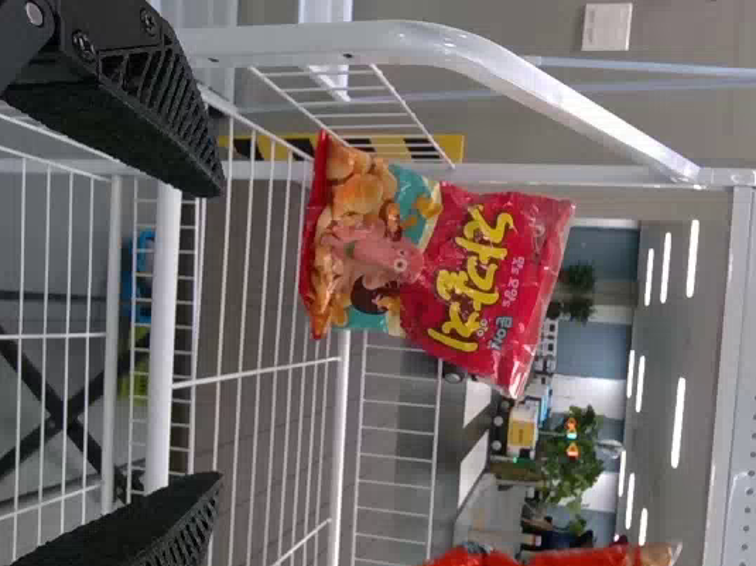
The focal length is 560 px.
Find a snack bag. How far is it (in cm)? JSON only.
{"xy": [437, 264], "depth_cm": 43.7}
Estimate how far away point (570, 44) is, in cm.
145.6
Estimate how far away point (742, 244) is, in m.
0.462
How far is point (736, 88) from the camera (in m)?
1.361
